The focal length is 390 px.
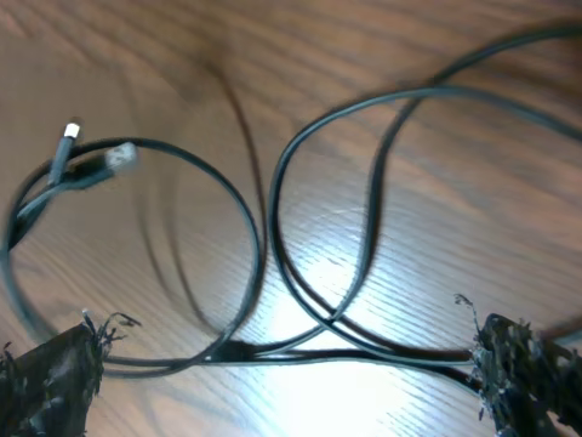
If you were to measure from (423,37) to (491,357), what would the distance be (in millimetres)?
151

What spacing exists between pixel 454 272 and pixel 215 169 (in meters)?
0.14

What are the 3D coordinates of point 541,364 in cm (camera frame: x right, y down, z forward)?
(4.6, 2.7, 7.3)

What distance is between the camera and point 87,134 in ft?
0.93

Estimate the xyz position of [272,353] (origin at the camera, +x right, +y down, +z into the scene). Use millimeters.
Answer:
(-12, 83, 243)

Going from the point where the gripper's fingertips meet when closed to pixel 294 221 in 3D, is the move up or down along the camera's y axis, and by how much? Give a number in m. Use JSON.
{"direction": "up", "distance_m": 0.033}

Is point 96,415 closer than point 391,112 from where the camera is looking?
No

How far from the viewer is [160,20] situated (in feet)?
0.79

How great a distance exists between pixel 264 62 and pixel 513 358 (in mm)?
188

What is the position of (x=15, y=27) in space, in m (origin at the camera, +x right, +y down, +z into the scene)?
(-0.219, -0.152, 0.300)

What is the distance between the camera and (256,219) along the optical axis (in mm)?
233

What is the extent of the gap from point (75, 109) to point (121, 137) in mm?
51

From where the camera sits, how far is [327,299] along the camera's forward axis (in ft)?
0.73

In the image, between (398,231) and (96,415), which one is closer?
(398,231)

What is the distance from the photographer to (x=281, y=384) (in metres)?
0.24

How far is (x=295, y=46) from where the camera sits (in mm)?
208

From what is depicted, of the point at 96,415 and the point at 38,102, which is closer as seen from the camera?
the point at 38,102

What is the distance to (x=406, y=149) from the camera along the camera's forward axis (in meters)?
0.19

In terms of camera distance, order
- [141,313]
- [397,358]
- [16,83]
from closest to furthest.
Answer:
1. [397,358]
2. [141,313]
3. [16,83]

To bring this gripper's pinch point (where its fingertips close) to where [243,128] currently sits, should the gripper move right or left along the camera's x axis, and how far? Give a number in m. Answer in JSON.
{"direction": "left", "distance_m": 0.024}

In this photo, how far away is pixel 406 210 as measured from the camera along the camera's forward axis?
0.20 metres

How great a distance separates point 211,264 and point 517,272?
16.9cm

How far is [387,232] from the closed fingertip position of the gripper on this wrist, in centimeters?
12.3

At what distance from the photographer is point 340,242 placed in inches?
8.42

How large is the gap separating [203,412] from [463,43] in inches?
10.76

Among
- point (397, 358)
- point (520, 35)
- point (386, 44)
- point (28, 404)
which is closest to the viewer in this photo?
point (28, 404)

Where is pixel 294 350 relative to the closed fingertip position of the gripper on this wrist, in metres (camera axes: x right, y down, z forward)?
(0.006, 0.044, 0.141)
